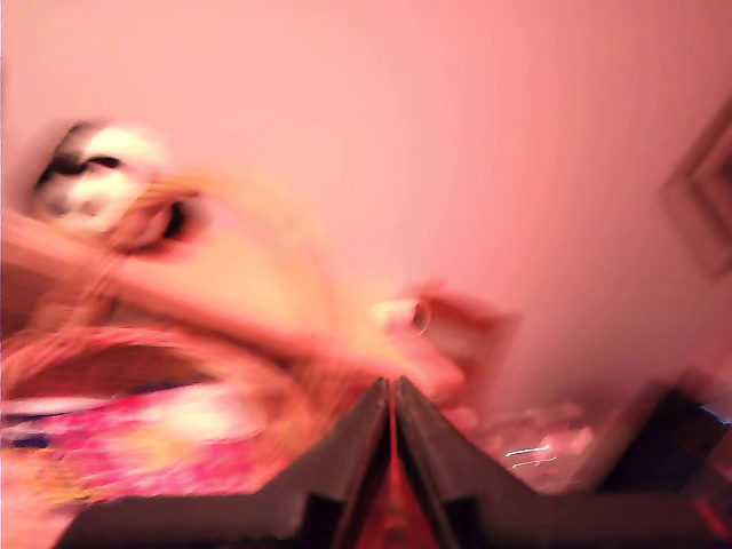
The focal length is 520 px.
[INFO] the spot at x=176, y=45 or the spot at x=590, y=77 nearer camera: The spot at x=176, y=45
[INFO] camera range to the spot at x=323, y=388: 23 inches
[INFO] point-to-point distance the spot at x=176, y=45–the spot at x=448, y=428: 28 inches
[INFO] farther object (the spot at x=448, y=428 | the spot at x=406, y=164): The spot at x=406, y=164
